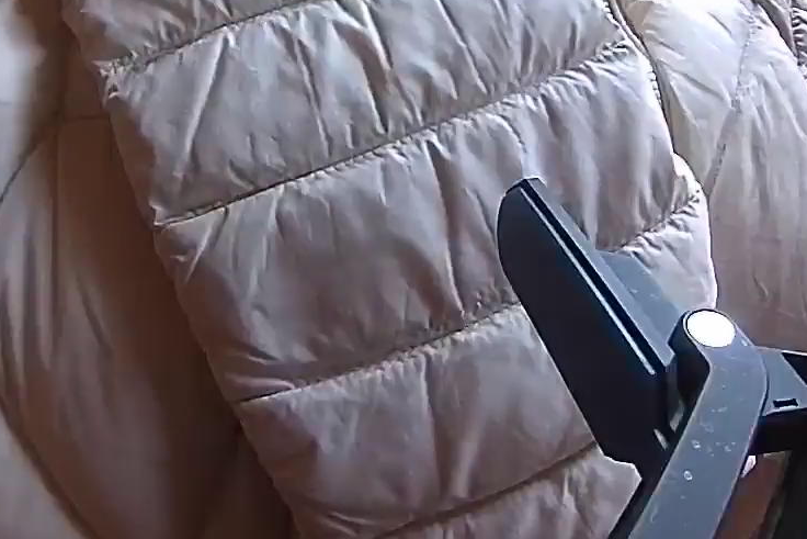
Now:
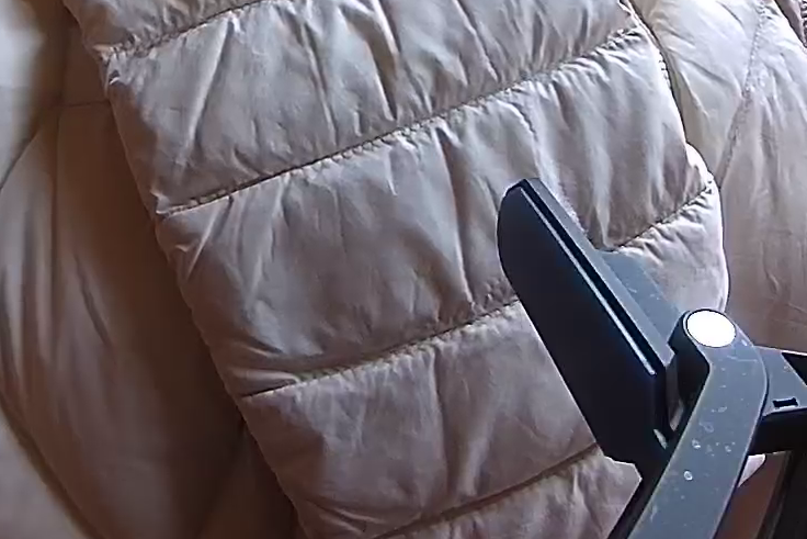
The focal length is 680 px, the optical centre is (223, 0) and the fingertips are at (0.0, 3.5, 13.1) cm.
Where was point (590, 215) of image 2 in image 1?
[580, 223]
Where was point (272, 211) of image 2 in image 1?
[267, 222]
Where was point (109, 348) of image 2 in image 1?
[108, 355]
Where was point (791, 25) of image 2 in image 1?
[780, 35]
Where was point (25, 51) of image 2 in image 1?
[25, 65]
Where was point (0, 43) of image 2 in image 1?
[1, 57]
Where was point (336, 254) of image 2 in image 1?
[329, 263]
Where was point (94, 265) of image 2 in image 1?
[93, 274]
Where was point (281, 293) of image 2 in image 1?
[276, 302]
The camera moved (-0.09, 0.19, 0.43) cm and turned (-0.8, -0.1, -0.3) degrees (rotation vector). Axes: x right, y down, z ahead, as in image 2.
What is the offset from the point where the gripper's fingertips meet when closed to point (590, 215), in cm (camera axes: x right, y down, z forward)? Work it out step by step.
In image 1: (580, 223)
Lens distortion: too large to triangulate
Estimated depth ≈ 13.9 cm
Right of the camera ≈ 8.7 cm
Down from the camera ≈ 5.1 cm
Offset = (right, down, depth) - fingertips = (8.7, 5.1, 13.9) - (0.0, 3.5, 13.1) = (8.7, 1.6, 0.8) cm
Between the fingers? no
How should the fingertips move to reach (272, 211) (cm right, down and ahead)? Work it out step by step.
In image 1: (267, 222)
Lens distortion: small
Without the rotation = (267, 222) rotated by (0.8, 0.1, 0.3) degrees = (267, 212)
Disparity in x = 267 - 272 = -5 px, too small to triangulate
Estimated depth ≈ 14.8 cm
Right of the camera ≈ 1.1 cm
Down from the camera ≈ 4.8 cm
Offset = (right, down, depth) - fingertips = (1.1, 4.8, 14.8) - (0.0, 3.5, 13.1) = (1.1, 1.3, 1.7) cm
Between the fingers? maybe
